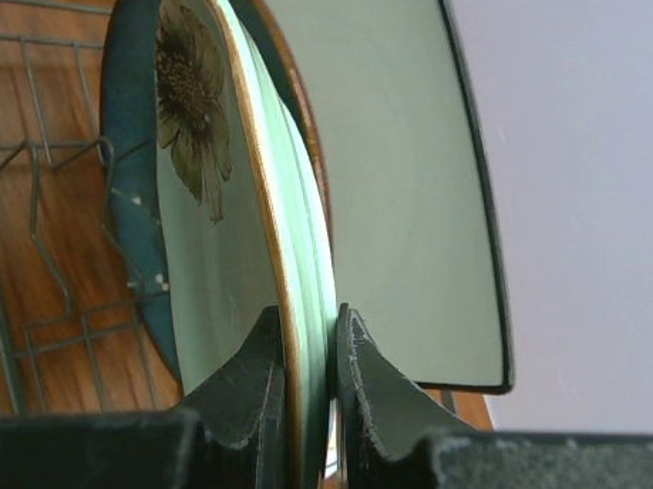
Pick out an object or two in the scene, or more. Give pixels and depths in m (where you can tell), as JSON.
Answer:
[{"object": "white square plate", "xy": [407, 127], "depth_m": 0.228}, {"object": "dark-blue-rimmed round plate", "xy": [130, 184]}, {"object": "pale green round plate", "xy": [215, 226], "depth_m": 0.206}]

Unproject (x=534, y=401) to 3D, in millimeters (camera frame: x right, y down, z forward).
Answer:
(209, 158, 562)

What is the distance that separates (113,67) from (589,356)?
0.461 m

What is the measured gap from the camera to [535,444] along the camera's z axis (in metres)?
0.033

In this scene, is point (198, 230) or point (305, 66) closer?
point (198, 230)

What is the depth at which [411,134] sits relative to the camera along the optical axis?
0.227 meters

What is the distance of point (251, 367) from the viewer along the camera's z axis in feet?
0.327

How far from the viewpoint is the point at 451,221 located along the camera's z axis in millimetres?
219

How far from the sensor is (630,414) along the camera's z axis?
500 mm

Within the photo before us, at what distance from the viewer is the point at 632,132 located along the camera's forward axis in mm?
436

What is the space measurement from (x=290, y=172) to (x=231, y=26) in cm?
3.6

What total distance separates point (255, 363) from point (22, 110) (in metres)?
0.294

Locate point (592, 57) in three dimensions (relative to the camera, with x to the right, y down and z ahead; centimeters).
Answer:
(20.9, -14.7, 44.0)

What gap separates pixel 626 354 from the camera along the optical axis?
488mm

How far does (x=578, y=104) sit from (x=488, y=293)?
1.042 feet

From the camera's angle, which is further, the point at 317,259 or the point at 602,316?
the point at 602,316

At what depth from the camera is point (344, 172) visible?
252 mm

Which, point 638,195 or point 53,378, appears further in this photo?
point 638,195
